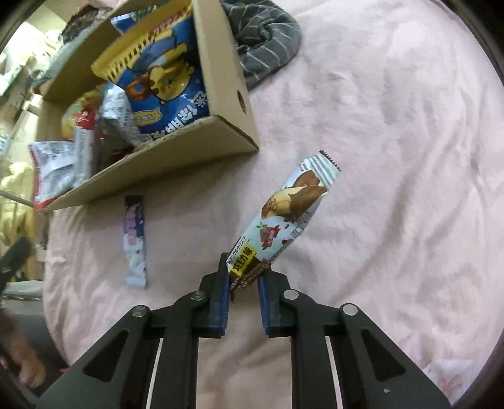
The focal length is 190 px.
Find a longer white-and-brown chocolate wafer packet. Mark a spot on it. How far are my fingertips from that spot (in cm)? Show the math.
Where the fingertips would meet: at (245, 262), depth ≈ 12.9 cm
Longer white-and-brown chocolate wafer packet: at (284, 216), depth ≈ 7.4 cm
Ahead = object depth - fingertip depth = 7.4 - 12.9 = -5.5 cm
Right of the fingertips ≈ 1.4 cm
Down from the fingertips ≈ -3.4 cm
Total distance = sqrt(ahead^2 + right^2 + down^2) = sqrt((-5.5)^2 + 1.4^2 + (-3.4)^2) = 6.6 cm
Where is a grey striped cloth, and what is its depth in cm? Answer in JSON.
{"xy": [263, 57], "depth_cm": 16.0}
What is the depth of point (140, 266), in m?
0.159
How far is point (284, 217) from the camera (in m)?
0.074
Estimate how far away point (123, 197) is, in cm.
18.4
